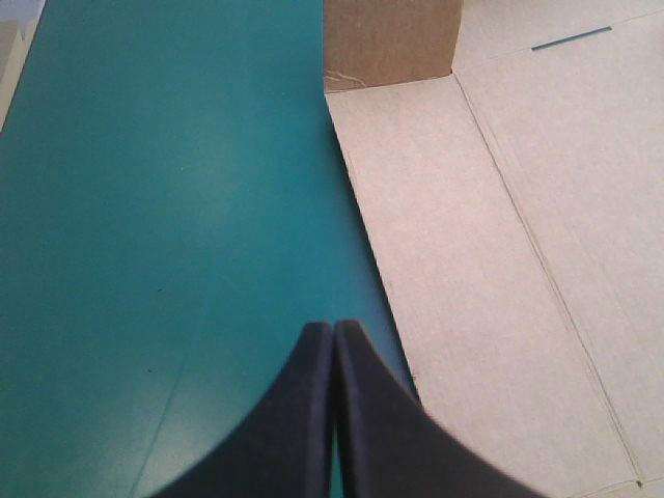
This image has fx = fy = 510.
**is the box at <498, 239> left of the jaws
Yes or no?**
no

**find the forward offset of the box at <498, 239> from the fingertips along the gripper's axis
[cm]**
16.9 cm

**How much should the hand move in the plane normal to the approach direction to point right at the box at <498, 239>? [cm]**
9.7 cm right and 4.0 cm down

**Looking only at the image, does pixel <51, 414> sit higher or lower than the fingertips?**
lower

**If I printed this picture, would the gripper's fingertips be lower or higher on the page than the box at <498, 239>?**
lower

